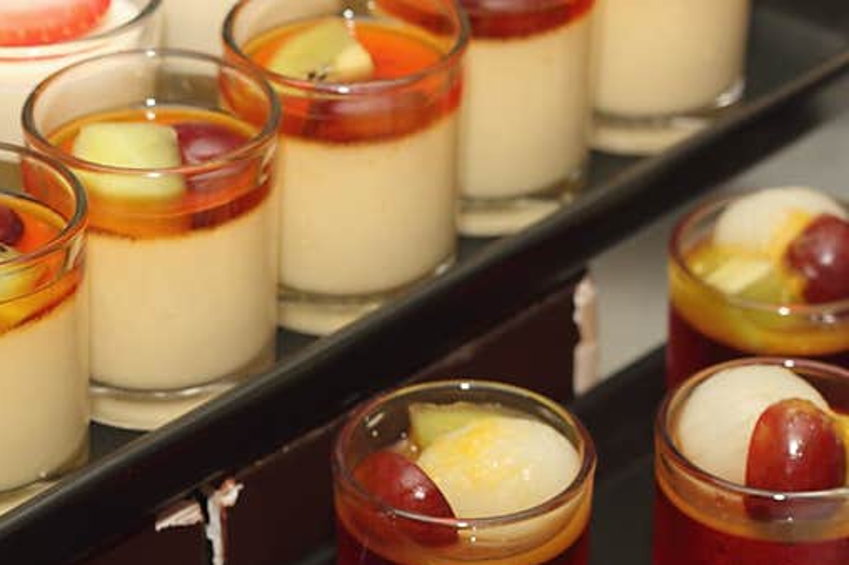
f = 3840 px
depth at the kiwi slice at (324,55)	814 mm
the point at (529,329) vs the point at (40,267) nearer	the point at (40,267)
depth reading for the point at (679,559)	782 mm
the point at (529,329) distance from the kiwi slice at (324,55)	91 mm
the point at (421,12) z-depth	822 mm
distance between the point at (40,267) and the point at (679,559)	147 mm
